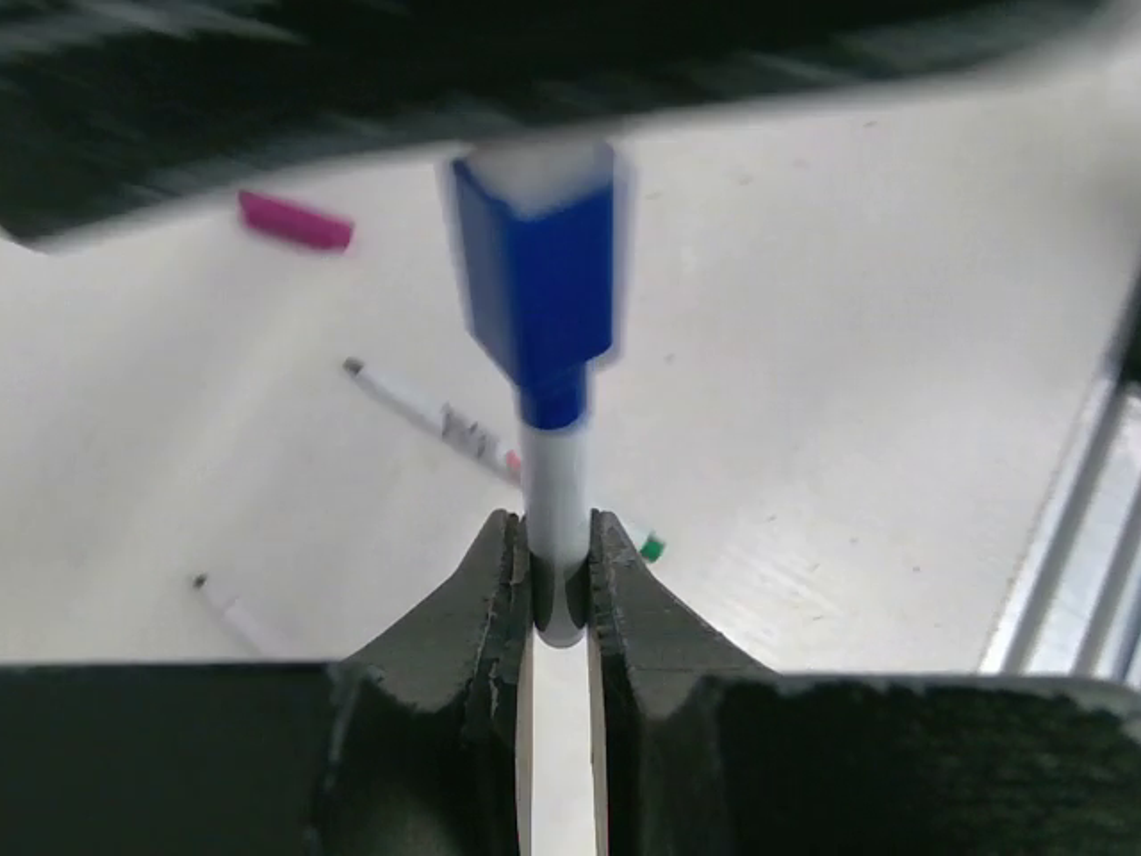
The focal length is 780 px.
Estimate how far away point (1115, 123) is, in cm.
39.3
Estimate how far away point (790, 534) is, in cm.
30.6
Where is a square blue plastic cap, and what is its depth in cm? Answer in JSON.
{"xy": [539, 268], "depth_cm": 7.4}
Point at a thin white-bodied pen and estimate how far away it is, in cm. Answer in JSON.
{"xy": [558, 507], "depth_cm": 10.5}
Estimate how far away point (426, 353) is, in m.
0.294
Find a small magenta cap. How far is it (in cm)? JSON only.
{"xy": [295, 218], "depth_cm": 28.7}
